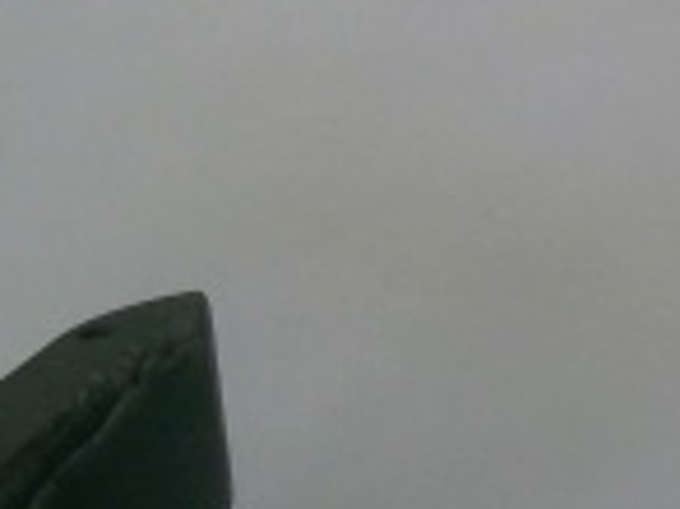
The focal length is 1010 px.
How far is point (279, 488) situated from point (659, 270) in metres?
0.096

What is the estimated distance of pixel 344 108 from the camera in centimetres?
29.1

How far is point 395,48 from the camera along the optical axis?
0.314 meters

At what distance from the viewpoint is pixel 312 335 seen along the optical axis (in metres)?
0.222

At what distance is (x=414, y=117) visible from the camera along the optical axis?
0.283m

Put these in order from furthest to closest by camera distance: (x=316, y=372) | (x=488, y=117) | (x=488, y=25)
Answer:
(x=488, y=25)
(x=488, y=117)
(x=316, y=372)

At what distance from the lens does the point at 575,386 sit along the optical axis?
19.9 centimetres

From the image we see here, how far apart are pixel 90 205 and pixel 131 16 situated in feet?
0.336

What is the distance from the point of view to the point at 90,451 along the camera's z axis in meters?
0.076

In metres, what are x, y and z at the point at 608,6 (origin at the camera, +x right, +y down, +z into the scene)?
(0.088, -0.082, 0.323)

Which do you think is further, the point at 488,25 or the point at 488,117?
the point at 488,25

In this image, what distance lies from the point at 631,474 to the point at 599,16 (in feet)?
0.604

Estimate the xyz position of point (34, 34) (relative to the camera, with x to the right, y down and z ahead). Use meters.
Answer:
(-0.092, -0.069, 0.346)

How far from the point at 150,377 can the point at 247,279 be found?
155 mm

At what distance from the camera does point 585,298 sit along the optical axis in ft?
0.715

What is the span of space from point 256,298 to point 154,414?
150 mm

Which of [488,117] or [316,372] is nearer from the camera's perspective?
[316,372]

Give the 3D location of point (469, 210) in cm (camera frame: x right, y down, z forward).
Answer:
(3.2, -1.1, 24.8)

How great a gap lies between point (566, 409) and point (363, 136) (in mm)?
111

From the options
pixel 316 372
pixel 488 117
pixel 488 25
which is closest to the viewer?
pixel 316 372

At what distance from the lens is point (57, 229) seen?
263mm

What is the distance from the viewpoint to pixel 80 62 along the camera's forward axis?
12.94 inches
